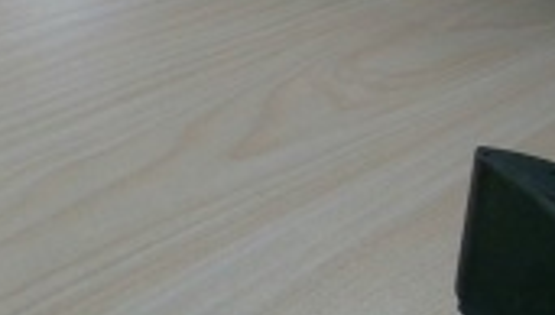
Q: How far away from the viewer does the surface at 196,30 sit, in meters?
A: 0.329 m
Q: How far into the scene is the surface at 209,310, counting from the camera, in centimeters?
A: 19.6 cm
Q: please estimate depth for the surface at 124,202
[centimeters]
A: 22.5 cm
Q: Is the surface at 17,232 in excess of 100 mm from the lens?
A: yes
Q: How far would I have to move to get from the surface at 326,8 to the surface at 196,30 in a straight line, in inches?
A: 3.1 in
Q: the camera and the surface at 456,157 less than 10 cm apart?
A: no
